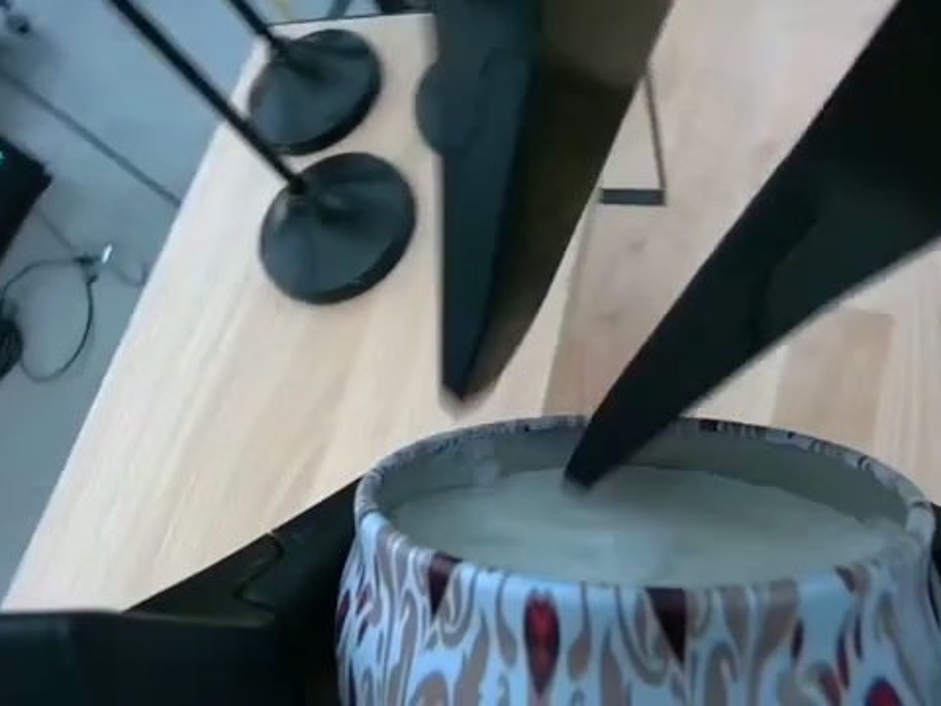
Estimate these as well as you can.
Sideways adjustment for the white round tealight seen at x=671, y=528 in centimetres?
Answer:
I'd say 1.0 centimeters to the right.
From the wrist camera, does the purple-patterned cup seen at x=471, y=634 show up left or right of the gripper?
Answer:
The purple-patterned cup seen at x=471, y=634? left.
